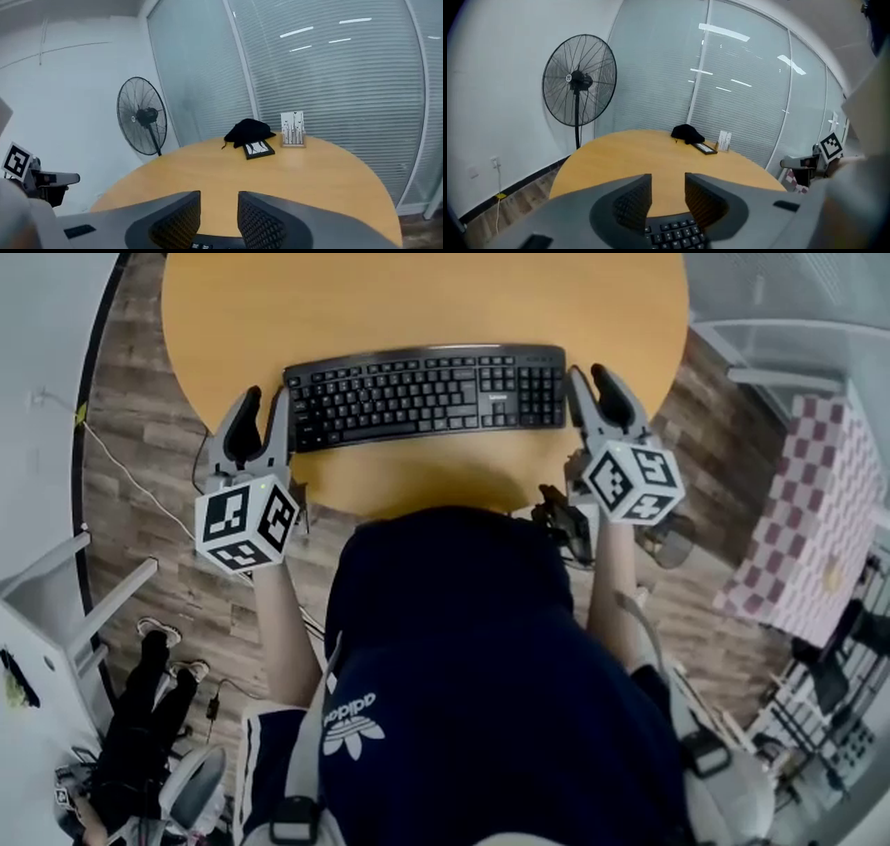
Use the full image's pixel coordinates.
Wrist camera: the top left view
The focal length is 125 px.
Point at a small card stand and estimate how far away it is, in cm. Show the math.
Pixel: (293, 129)
Edges: (281, 129), (303, 129)
Size in the image = 303 - 281 = 22 px
Real size ≈ 8.7 cm
Depth = focal length * real size / size in the image = 125 * 8.7 / 22 = 49.4 cm
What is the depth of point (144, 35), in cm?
129.1
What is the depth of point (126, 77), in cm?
124.3
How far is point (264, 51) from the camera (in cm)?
67.8
